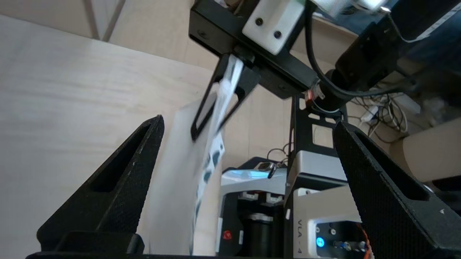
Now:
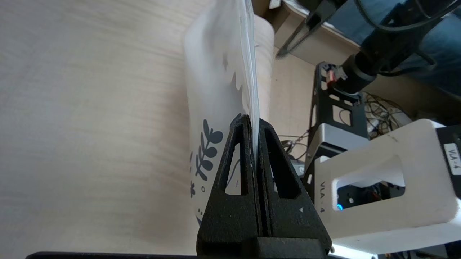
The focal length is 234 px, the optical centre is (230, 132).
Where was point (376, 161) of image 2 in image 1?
[346, 213]
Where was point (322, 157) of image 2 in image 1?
[300, 190]
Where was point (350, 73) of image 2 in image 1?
[327, 93]
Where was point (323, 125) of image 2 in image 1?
[301, 153]
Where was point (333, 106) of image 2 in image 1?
[313, 126]
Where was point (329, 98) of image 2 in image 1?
[308, 118]
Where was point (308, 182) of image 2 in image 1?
[286, 218]
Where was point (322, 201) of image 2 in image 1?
[300, 241]
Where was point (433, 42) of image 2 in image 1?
hidden
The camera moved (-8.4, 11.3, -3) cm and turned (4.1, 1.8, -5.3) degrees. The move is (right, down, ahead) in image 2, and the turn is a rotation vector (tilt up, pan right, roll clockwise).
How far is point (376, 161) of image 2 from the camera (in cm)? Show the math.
Match in image 1: (346, 213)
Lens distortion: small
Corrected for the turn = (346, 213) rotated by (-4.1, -1.8, 5.3) degrees = (331, 241)
Parallax in y = 241 − 161 = 80 px
Pixels from centre = 241 − 132 = 109 px
Depth = (focal length × move down − pixels from centre × move ahead) / parallax = (234 × 11.3 − 109 × (-3)) / 80 = (2644.2 − (-327)) / 80 = 2971.2 / 80 = 37.1 cm
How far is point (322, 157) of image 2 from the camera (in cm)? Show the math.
Match in image 1: (300, 190)
Lens distortion: small
Corrected for the turn = (300, 190) rotated by (-4.1, -1.8, 5.3) degrees = (287, 214)
Parallax in y = 214 − 157 = 57 px
Pixels from centre = 214 − 132 = 82 px
Depth = (focal length × move down − pixels from centre × move ahead) / parallax = (234 × 11.3 − 82 × (-3)) / 57 = (2644.2 − (-246)) / 57 = 2890.2 / 57 = 50.7 cm
